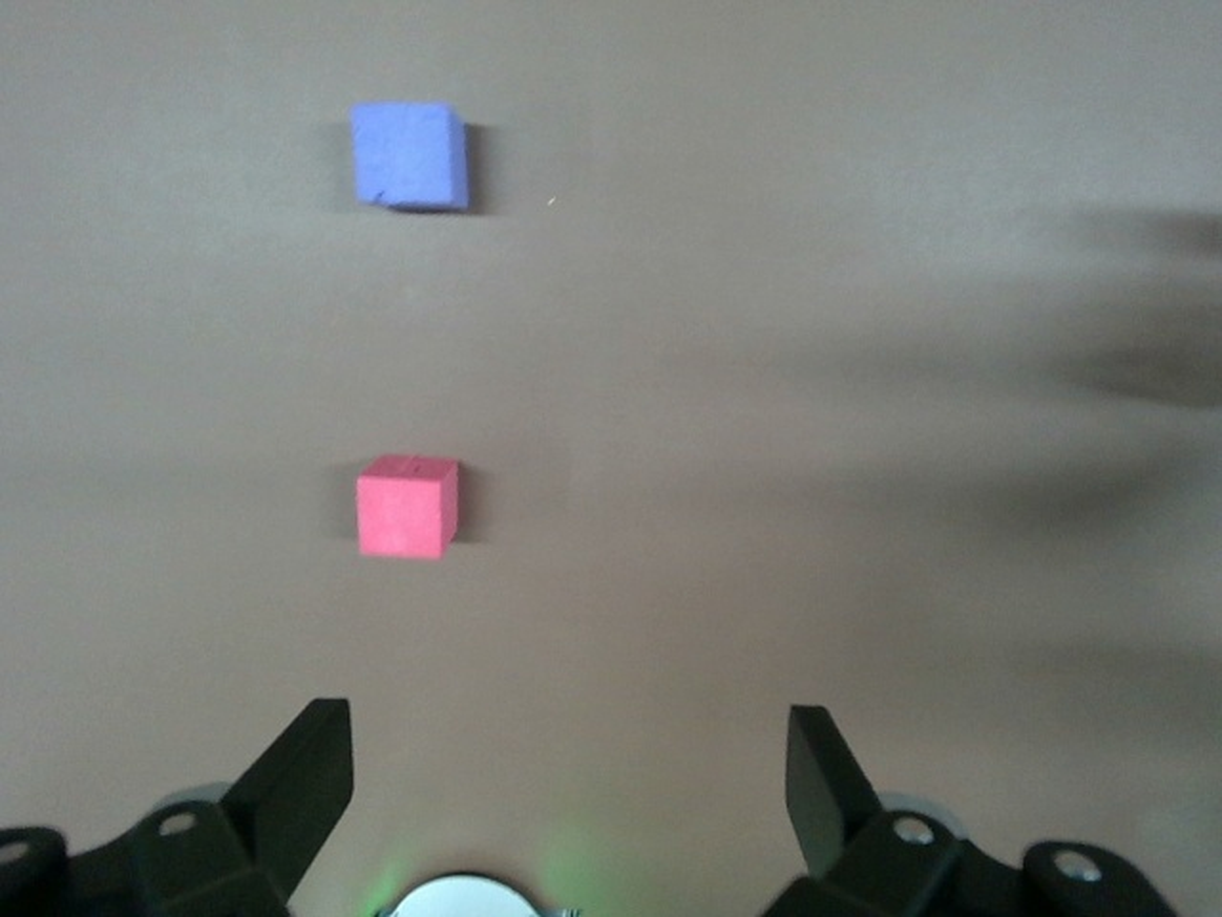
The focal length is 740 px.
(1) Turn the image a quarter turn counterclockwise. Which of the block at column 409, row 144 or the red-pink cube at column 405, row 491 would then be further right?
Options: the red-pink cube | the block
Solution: the red-pink cube
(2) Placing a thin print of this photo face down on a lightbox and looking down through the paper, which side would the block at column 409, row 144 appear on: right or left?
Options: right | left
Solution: right
